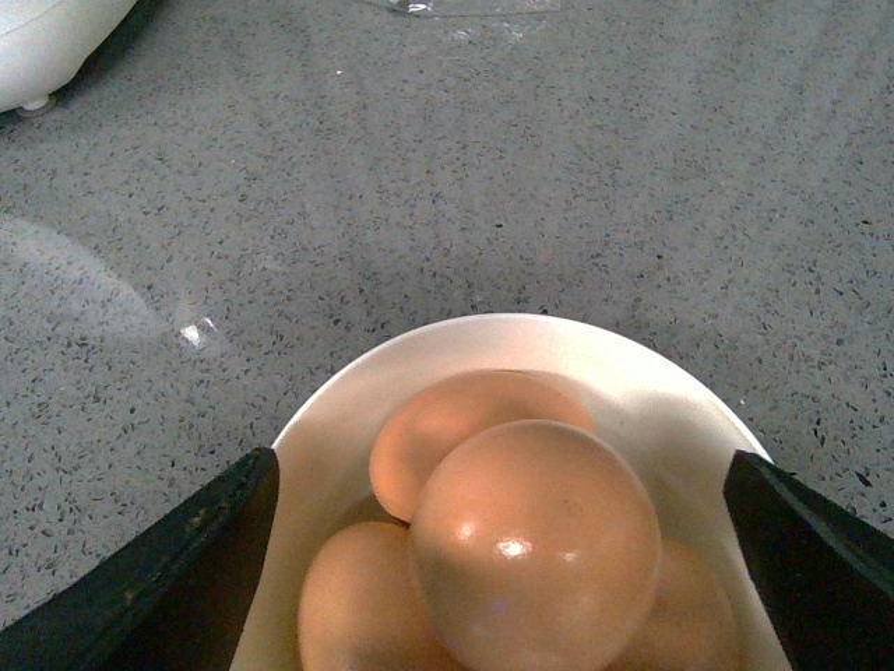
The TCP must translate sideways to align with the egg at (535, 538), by 0.5 centimeters right.
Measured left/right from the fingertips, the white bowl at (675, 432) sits 4.5 centimeters right.
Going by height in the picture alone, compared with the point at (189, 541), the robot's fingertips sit higher.
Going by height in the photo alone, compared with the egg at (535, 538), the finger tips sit higher.
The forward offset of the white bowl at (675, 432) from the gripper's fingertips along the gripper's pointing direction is 2.7 centimeters.
